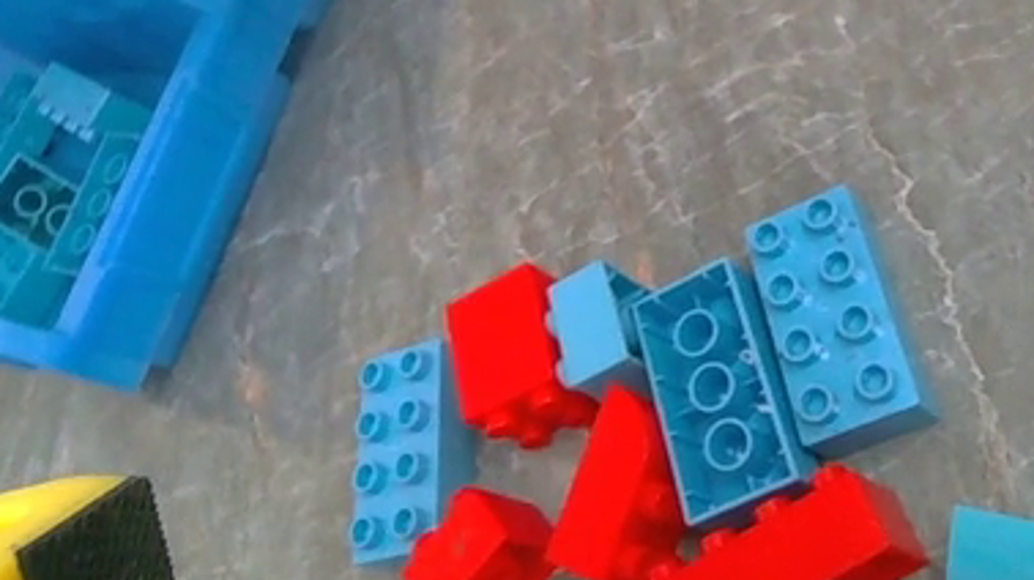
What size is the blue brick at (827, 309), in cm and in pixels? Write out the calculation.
Physical size ≈ 6.5 cm
Endpoints: (791, 210), (875, 441)
Size in pixels = √((875 − 791)² + (441 − 210)²) = 246 px
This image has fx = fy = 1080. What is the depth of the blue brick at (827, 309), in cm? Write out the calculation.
Depth = focal length × physical size / size in pixels = 1080 × 6.5 / 246 = 28.5 cm
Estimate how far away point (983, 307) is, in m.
0.28
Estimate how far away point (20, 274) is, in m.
0.47
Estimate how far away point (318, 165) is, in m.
0.43
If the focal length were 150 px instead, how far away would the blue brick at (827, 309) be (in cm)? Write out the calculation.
Depth = focal length × physical size / size in pixels = 150 × 6.5 / 246 = 4.0 cm
